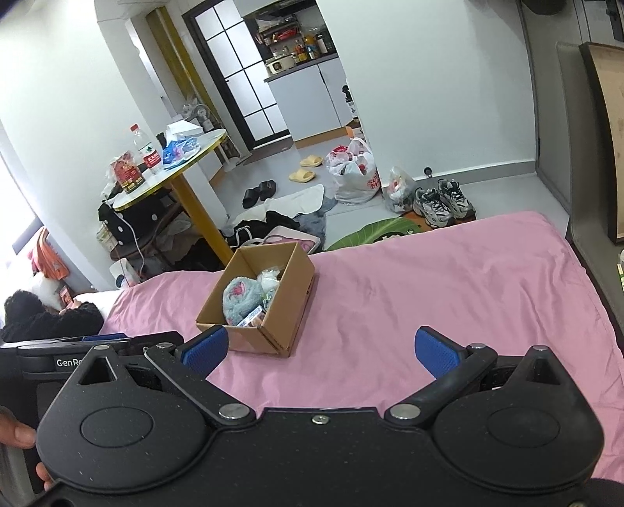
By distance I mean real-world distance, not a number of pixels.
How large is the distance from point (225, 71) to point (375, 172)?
7.675ft

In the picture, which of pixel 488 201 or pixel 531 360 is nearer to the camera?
pixel 531 360

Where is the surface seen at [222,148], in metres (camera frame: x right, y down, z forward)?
(-1.113, -1.230, 3.000)

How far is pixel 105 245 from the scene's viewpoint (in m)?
1.381

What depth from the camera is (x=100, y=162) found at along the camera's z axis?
1.327 metres

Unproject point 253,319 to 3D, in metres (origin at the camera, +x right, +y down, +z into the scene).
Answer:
(-0.116, 0.108, 0.485)

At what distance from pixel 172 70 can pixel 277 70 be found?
1405mm

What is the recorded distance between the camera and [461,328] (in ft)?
1.255

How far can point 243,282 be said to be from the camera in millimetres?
536

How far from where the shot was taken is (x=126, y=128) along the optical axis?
4.362 feet

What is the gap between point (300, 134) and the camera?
255.7 centimetres

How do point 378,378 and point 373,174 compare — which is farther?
point 373,174

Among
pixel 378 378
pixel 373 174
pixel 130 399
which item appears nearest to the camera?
pixel 130 399

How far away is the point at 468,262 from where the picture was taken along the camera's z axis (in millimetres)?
460

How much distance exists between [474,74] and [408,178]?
24.66 inches

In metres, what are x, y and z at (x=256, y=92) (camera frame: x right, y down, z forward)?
(-0.702, -1.784, 2.731)

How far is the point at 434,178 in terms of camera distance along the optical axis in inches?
54.24

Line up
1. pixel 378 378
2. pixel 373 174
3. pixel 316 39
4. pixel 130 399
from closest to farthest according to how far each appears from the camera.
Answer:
pixel 130 399 → pixel 378 378 → pixel 373 174 → pixel 316 39

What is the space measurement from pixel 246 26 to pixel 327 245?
100.07 inches

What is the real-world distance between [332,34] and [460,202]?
0.951m

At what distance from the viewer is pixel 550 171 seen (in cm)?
107.3

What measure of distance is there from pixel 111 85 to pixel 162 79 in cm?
159.2

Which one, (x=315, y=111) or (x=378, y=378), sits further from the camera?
(x=315, y=111)
